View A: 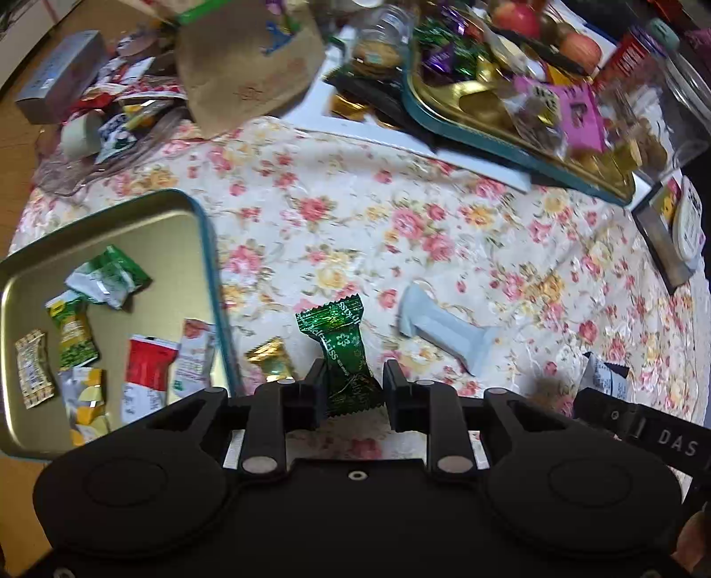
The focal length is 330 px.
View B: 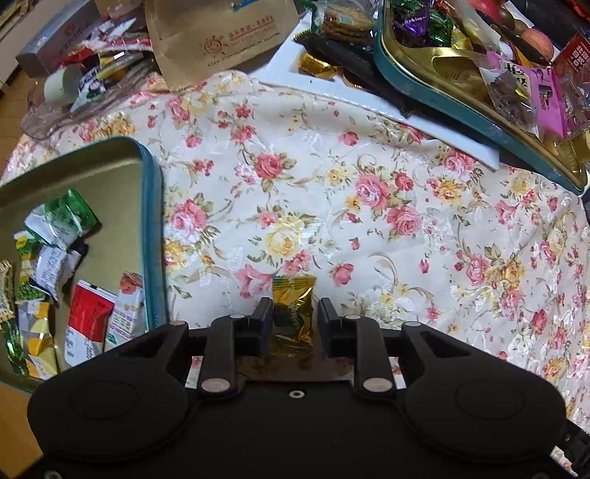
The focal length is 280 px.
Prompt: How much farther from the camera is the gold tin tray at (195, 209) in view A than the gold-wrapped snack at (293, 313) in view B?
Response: 0.094m

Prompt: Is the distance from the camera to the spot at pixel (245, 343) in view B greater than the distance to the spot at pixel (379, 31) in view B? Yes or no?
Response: no

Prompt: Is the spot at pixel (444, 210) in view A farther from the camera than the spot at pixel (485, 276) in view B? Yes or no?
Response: yes

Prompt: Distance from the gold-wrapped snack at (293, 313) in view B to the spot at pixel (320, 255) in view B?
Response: roughly 0.049m

